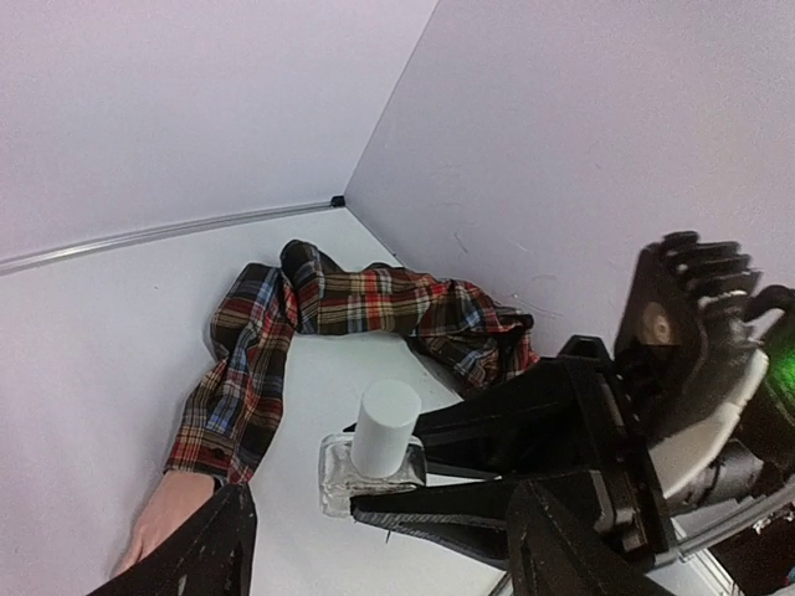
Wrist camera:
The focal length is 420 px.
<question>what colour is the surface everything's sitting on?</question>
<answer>White</answer>
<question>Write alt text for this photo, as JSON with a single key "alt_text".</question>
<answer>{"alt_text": "Black robot gripper at a small object on a white surface, with a plaid shirt sleeve and part of a person's hand behind it."}</answer>
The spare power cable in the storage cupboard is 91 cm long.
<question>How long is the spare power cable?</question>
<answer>The spare power cable is 91 cm long.</answer>
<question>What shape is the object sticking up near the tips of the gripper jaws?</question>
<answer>It's an upright cylinder.</answer>
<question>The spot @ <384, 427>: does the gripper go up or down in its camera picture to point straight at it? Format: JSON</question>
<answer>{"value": "up"}</answer>
